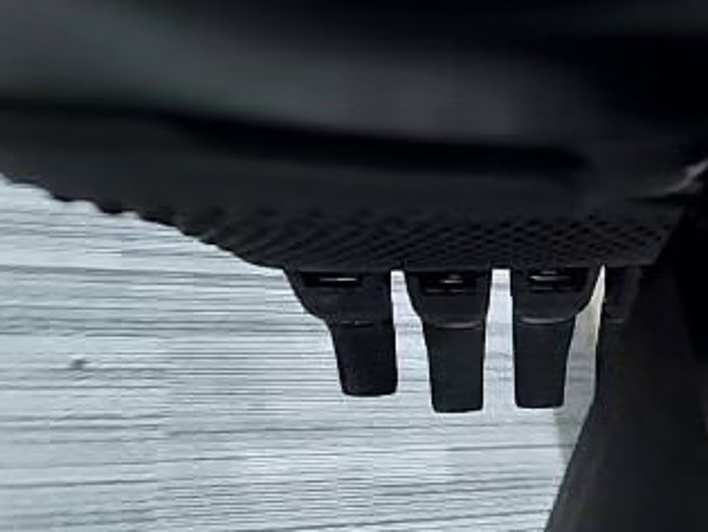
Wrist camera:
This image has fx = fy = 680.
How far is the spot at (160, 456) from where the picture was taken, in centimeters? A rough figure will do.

~64 cm.

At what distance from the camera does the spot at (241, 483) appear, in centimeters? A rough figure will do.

~63 cm.

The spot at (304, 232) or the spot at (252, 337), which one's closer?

The spot at (304, 232).

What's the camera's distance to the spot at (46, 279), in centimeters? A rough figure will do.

~71 cm.

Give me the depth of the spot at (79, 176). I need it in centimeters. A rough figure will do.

~7 cm.

